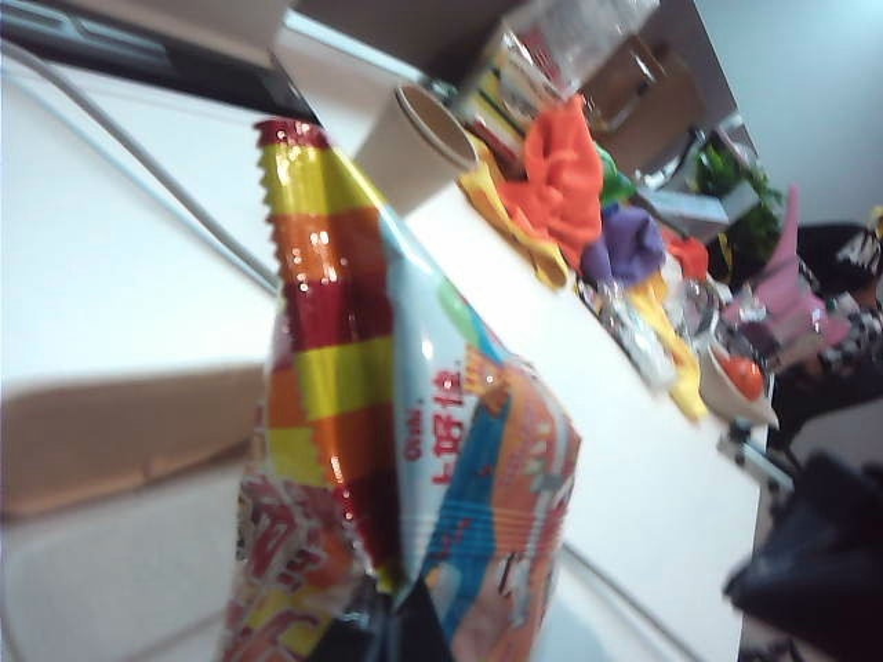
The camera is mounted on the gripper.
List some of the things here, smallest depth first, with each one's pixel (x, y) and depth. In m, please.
- brown paper cup: [415, 148], 0.433 m
- yellow cloth: [479, 185], 0.701 m
- orange cloth: [559, 199], 0.762 m
- purple cloth: [631, 247], 0.862 m
- yellow cloth: [647, 297], 0.898 m
- brown cardboard box: [647, 127], 1.184 m
- green potted plant: [745, 247], 1.370 m

